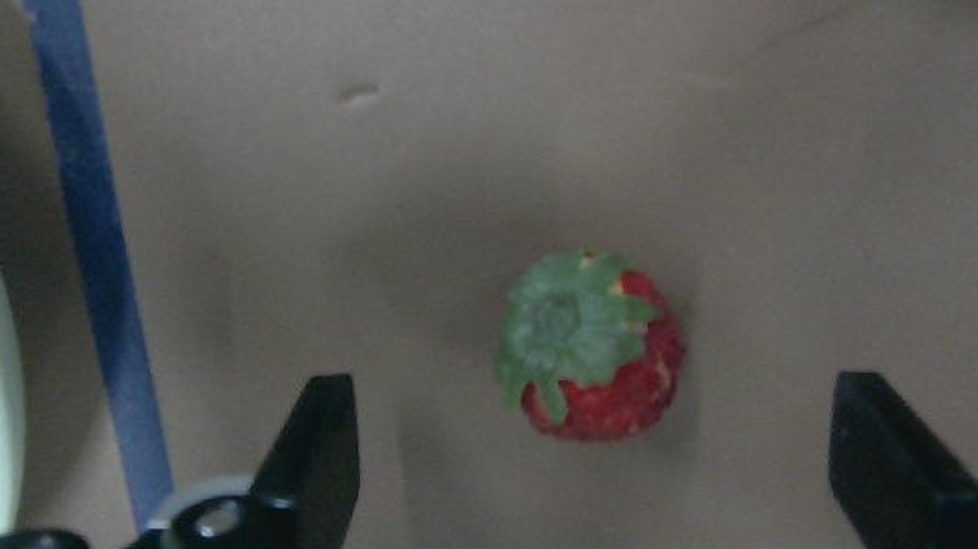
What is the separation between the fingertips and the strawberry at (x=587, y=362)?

Close to 2.1 cm.

